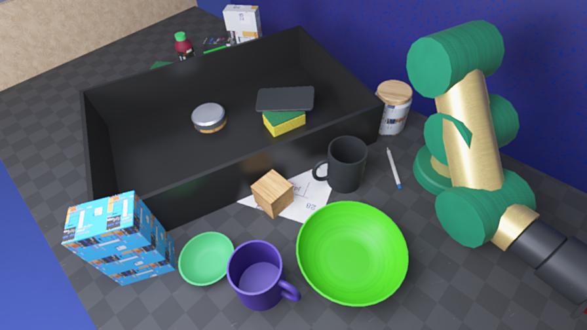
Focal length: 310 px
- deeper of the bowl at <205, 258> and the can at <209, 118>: can
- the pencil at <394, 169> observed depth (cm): 69.0
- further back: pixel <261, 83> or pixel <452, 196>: pixel <261, 83>
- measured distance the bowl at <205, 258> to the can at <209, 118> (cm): 36.0
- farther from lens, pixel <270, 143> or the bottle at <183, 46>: bottle at <183, 46>
